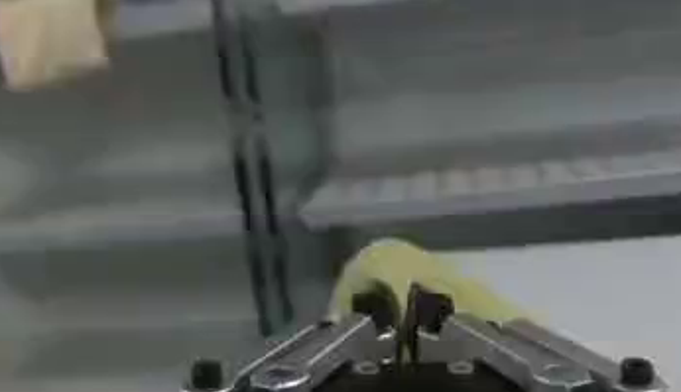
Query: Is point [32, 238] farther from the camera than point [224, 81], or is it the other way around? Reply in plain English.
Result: Looking at point [32, 238] and point [224, 81], the one further back is point [32, 238].
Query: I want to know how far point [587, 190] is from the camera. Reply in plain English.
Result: Measured from the camera, point [587, 190] is 105.3 cm away.
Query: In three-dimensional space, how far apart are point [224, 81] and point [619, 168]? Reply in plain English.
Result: Point [619, 168] lies at a distance from point [224, 81] of about 66.9 cm.
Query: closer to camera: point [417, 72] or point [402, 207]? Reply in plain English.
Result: Of point [417, 72] and point [402, 207], nearest the camera position is point [402, 207].
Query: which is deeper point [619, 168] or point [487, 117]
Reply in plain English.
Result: Measured from the camera, the farther of point [619, 168] and point [487, 117] is point [487, 117].
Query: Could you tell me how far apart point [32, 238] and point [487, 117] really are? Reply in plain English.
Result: Between point [32, 238] and point [487, 117], the distance is 93.0 cm.
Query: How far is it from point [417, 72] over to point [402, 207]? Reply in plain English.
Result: The straight-line distance between point [417, 72] and point [402, 207] is 41.3 cm.
